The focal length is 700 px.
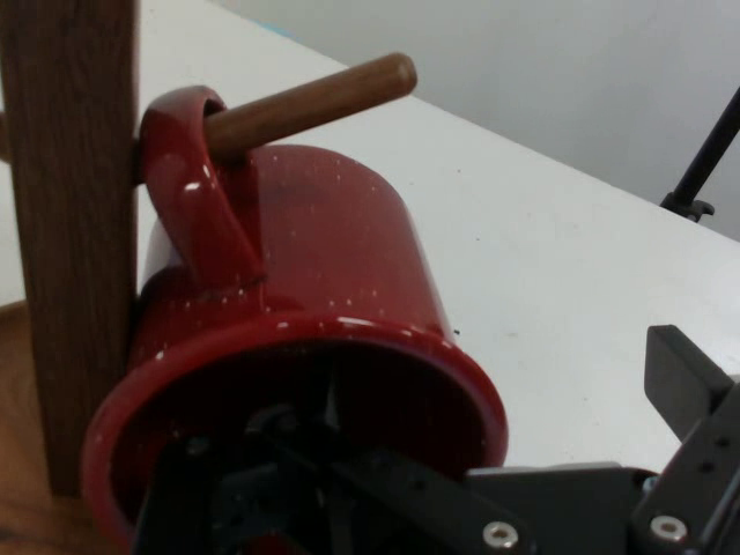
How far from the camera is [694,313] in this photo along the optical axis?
1.312 feet

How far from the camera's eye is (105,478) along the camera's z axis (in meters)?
0.152

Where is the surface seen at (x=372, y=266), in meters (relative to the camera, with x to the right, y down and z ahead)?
(0.001, -0.002, 0.163)

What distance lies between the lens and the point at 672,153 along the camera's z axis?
859 mm

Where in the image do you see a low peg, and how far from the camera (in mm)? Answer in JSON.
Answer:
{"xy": [313, 98], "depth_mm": 148}

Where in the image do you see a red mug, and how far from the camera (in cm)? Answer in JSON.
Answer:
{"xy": [335, 254], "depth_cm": 16.2}

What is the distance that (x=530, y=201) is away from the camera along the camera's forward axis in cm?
44.7

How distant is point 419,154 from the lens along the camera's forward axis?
456 mm

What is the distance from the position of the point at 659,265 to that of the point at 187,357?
36.0 cm

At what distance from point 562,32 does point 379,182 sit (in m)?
0.702

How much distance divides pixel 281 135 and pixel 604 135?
2.636ft

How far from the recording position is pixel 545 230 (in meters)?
0.427

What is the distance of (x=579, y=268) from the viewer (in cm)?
40.6

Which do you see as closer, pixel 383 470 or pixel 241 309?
pixel 383 470

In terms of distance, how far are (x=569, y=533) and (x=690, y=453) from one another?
27 mm

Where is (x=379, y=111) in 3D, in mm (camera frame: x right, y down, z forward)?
(6, -114, 483)

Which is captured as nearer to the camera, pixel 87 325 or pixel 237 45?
pixel 87 325

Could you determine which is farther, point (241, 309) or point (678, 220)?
point (678, 220)

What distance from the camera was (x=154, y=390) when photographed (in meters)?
0.140

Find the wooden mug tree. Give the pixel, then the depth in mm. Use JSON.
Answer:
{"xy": [69, 230], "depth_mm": 151}
